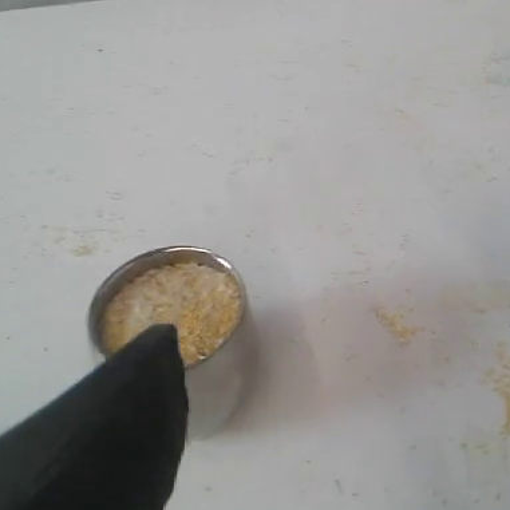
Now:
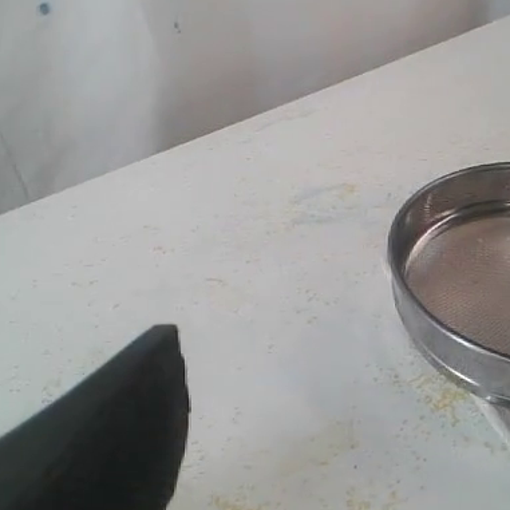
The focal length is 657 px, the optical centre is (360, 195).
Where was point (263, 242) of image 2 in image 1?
[454, 90]
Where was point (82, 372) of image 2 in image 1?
[269, 158]
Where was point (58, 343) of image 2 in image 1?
[250, 125]
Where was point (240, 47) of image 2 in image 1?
out of view
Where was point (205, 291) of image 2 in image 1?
[391, 119]
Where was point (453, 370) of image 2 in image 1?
out of view
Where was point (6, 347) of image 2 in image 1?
[203, 113]
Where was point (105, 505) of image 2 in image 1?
on the gripper
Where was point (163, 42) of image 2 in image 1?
out of view
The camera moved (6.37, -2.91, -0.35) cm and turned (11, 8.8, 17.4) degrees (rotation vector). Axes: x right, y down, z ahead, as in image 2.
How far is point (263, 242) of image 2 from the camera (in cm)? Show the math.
Same point in image 1: (454, 90)
Lens distortion: small
Without the rotation = (454, 90) rotated by (-11, -8.8, -17.4) degrees = (337, 208)
Parallax in x = 337 − 263 = 74 px
Pixels from centre = 337 − 360 = -23 px
Depth = (focal length × move right − pixels from centre × move ahead) / parallax = (657 × 6.37 − (-23) × (-0.35)) / 74 = (4185.09 − 8.05) / 74 = 4177.04 / 74 = 56.4 cm
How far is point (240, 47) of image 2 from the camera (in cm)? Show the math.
Same point in image 1: out of view, so can't triangulate
Estimated depth ≈ 74.5 cm
